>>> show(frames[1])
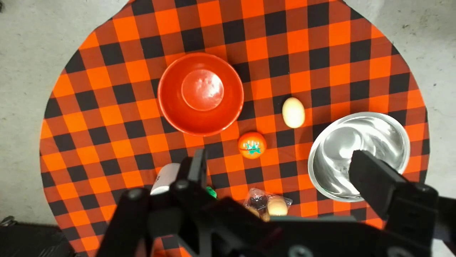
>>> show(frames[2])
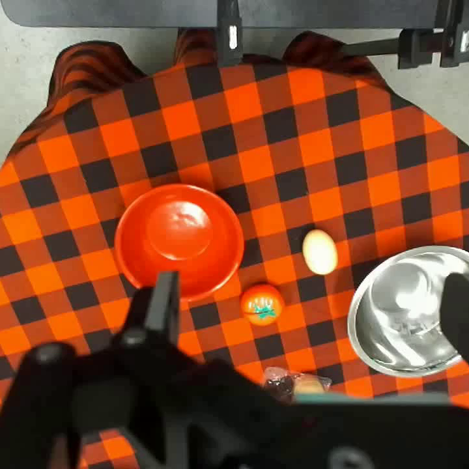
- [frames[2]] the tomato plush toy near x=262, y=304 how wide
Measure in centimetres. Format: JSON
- {"estimate_cm": 5.9}
